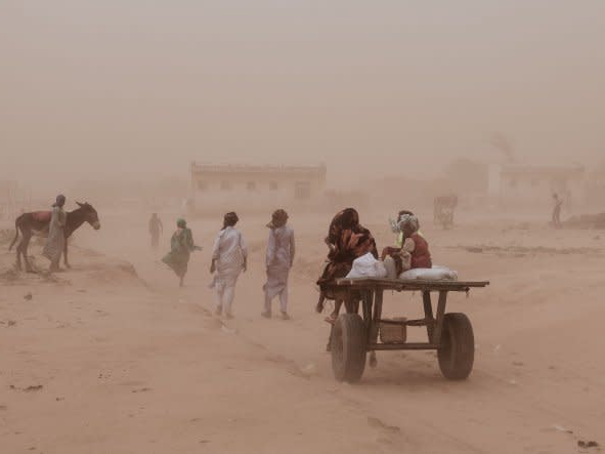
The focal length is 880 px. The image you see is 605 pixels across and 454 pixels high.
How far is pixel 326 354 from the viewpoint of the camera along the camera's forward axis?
10.3 meters

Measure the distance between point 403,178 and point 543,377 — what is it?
6249cm

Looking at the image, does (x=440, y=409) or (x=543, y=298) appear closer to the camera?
(x=440, y=409)

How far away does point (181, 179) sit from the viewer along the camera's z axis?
3126 inches

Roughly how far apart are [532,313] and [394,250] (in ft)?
16.8

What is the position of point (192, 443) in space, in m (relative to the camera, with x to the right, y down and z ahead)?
(-0.69, 1.37, 5.75)

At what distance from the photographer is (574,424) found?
278 inches

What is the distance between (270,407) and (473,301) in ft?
28.2

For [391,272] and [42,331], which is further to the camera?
[42,331]

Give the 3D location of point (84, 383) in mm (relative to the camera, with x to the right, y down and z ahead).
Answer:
(-1785, 1299, 7625)

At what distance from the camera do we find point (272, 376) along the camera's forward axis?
772 centimetres

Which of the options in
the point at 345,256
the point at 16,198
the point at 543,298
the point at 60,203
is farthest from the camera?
the point at 16,198

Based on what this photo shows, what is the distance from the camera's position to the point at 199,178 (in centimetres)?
5062

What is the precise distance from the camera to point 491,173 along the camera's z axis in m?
64.8

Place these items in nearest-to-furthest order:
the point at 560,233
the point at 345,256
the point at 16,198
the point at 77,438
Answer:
the point at 77,438
the point at 345,256
the point at 560,233
the point at 16,198

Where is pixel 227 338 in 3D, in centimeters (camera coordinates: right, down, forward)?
(-83, 126, 1013)

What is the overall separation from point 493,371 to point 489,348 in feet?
5.70

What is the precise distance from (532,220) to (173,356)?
3616cm

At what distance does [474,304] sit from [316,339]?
12.8 ft

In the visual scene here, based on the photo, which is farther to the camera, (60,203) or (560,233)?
(560,233)

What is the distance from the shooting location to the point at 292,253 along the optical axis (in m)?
13.1

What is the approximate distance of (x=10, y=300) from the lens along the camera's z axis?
1285cm

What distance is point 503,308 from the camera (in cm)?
1366
